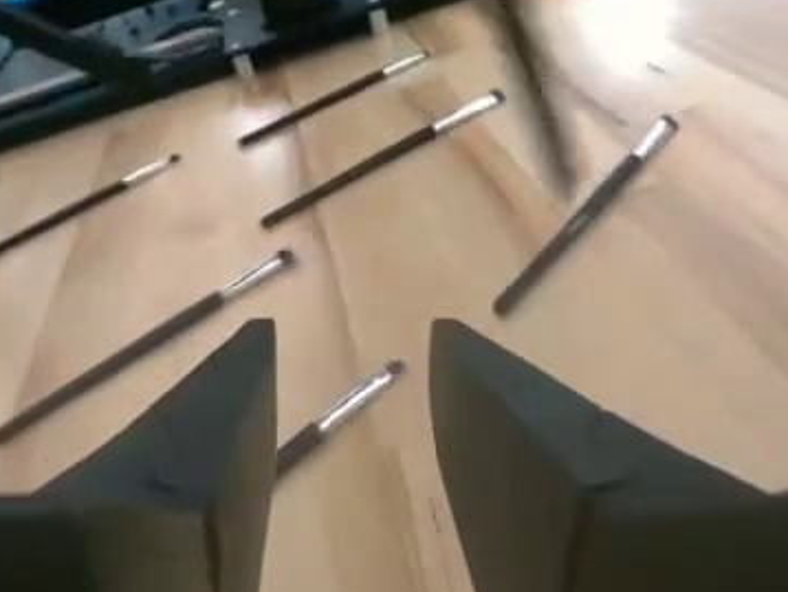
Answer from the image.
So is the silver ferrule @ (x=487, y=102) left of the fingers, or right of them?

I'd say right.

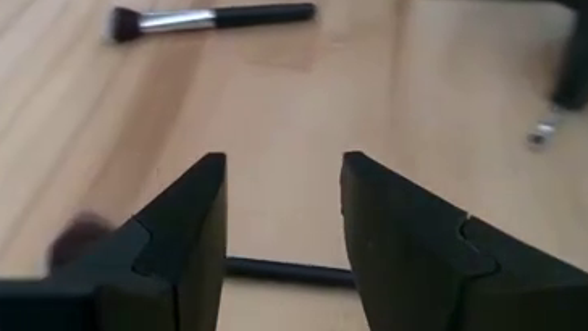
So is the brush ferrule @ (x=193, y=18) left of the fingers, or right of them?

I'd say left.

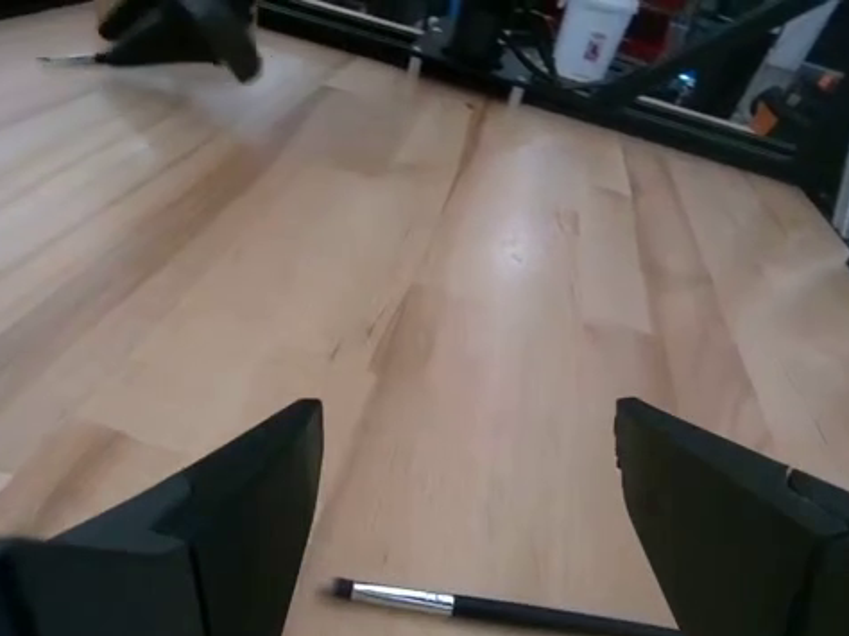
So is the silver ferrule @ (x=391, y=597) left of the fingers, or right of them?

I'd say left.

